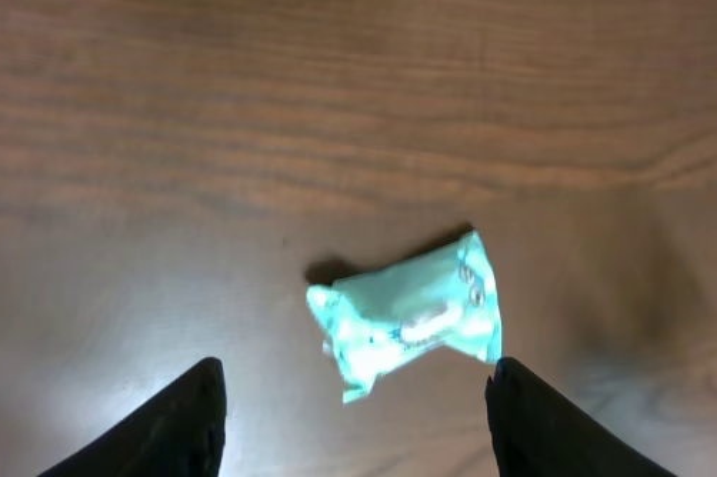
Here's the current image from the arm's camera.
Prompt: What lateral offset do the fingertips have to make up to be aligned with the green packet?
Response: 3 centimetres to the right

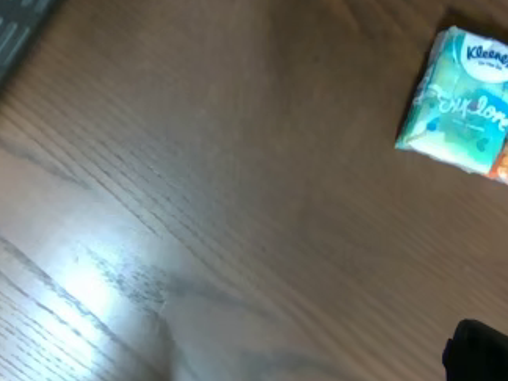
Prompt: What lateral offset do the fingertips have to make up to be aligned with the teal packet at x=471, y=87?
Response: 16 centimetres to the right

